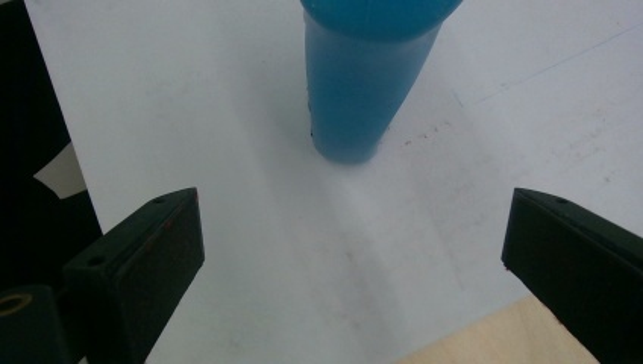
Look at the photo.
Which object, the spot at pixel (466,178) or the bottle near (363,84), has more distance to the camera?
The spot at pixel (466,178).
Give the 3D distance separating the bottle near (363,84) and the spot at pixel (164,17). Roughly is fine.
Approx. 21 centimetres.
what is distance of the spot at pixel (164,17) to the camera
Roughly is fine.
Approx. 24 centimetres.
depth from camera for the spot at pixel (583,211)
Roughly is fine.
Approx. 8 centimetres.
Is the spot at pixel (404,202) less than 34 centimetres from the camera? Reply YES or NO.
YES.
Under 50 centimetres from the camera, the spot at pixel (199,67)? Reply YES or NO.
YES.
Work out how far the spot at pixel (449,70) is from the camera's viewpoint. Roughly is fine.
Approx. 23 centimetres.
